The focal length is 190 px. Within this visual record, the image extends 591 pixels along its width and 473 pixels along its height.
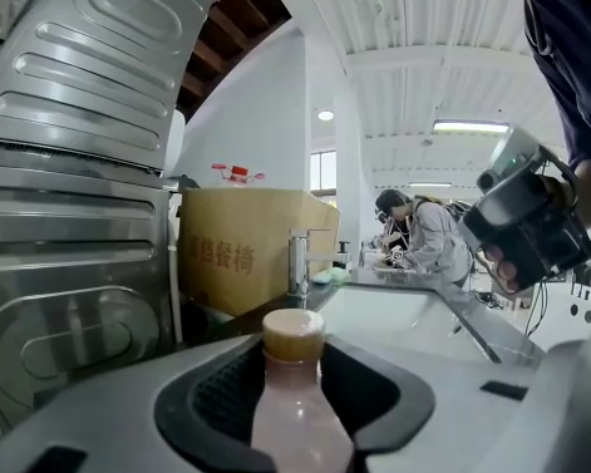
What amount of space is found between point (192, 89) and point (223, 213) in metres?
1.486

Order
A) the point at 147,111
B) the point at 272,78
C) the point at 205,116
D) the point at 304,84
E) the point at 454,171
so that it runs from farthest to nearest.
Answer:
the point at 454,171 → the point at 205,116 → the point at 272,78 → the point at 304,84 → the point at 147,111

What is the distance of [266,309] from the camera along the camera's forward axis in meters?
0.384

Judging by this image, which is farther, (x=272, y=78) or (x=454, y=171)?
(x=454, y=171)

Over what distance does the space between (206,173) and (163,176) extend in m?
1.188

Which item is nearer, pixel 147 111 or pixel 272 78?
pixel 147 111

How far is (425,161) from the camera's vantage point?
160.98 inches

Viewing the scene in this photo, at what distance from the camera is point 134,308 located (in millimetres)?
349

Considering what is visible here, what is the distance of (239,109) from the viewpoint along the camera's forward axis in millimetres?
1383

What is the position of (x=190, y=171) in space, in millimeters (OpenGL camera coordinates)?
(-1001, 633, -1629)

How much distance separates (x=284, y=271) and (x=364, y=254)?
114.2cm

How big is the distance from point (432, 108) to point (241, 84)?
2497 millimetres

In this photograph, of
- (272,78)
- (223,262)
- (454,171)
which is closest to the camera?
(223,262)

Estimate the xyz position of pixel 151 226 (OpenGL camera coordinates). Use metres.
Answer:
(-0.352, 0.028, -0.396)

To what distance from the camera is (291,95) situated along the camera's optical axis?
1177 mm

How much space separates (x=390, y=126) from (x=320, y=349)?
3780 millimetres

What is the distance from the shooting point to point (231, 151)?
4.566 feet

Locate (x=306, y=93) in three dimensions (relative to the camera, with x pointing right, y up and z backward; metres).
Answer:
(0.079, 0.995, -1.146)

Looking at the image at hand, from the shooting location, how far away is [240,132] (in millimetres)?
1361

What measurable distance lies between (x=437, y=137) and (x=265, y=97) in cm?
354.0

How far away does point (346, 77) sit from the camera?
163.5 centimetres

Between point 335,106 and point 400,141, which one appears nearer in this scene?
point 335,106

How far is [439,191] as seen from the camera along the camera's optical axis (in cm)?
481.9
